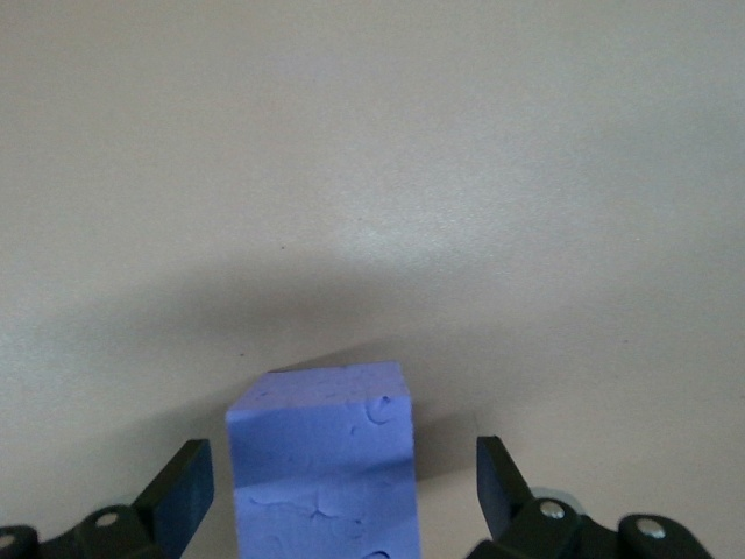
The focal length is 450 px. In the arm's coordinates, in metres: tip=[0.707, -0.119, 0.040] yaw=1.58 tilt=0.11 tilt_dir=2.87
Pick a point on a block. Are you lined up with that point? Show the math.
Block: pixel (321, 437)
Spot straight below the gripper: (345, 445)
Gap right in the image ≈ -0.007 m
Gap up in the image ≈ 0.006 m
Image right, in the arm's axes = (cos(yaw), sin(yaw)) = (cos(1.58), sin(1.58)) = (-0.009, 1.000)
Image up, in the arm's axes = (-sin(yaw), cos(yaw)) = (-1.000, -0.009)
Move = gap right × image right + gap up × image up = -0.007 × (-0.009, 1.000) + 0.006 × (-1.000, -0.009) = (-0.006, -0.007) m
New position = tip + move = (0.707, -0.119) + (-0.006, -0.007) = (0.701, -0.126) m
Distance to move = √((-0.006)² + (-0.007)²) = 0.009 m
Lined up (within 0.02 m)? 0.009 < 0.02, so yes
